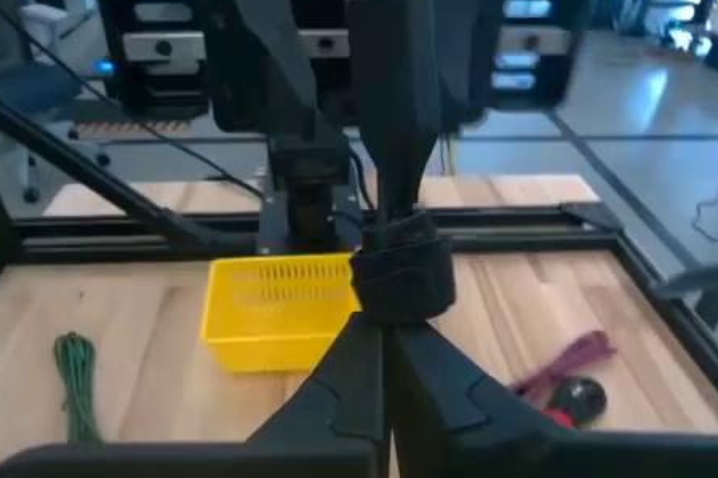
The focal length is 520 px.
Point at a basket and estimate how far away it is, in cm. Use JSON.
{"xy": [280, 299], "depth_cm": 53.5}
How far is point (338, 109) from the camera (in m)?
0.229
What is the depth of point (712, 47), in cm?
376.5
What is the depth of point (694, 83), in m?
3.531
